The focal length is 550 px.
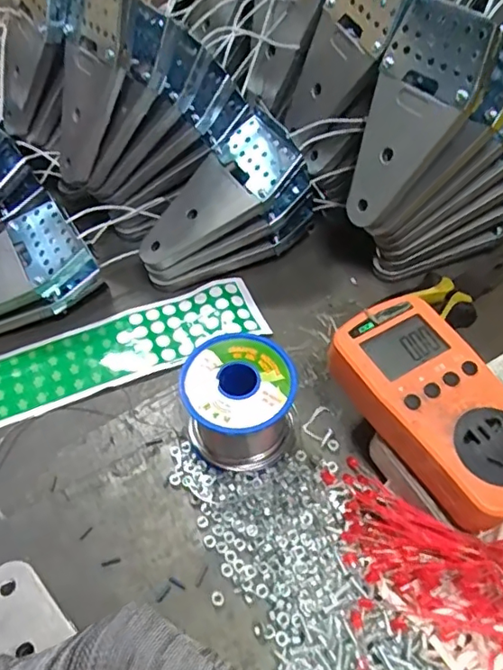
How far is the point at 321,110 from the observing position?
0.41 meters

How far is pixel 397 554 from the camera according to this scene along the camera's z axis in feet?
0.96

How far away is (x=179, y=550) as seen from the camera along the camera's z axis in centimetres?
31.9

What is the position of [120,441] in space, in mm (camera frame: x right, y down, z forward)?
(-86, 70, 362)

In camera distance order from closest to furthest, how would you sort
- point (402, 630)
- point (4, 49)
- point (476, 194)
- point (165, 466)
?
point (402, 630) → point (165, 466) → point (476, 194) → point (4, 49)

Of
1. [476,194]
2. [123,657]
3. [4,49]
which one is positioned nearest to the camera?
[123,657]

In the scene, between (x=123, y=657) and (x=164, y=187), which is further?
(x=164, y=187)

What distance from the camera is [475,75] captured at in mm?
317

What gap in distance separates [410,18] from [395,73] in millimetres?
32

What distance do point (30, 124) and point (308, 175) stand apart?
0.765 feet

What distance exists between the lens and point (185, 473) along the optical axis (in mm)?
343

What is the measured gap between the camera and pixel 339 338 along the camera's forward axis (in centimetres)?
31.8

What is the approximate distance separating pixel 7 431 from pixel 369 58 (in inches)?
13.65

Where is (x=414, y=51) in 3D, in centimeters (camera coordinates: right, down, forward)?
(10.1, -17.6, 34.2)

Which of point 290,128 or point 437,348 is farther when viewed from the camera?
point 290,128

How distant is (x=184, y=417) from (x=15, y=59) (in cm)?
30.6

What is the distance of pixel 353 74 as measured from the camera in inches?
14.90

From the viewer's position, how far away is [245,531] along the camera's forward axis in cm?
31.8

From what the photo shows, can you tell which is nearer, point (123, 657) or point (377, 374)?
point (123, 657)

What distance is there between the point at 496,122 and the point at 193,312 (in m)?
0.24

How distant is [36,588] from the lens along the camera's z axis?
0.30 m

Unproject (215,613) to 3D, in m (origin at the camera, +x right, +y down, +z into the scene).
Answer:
(-0.019, 0.151, 0.299)

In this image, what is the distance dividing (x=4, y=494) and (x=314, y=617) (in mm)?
199
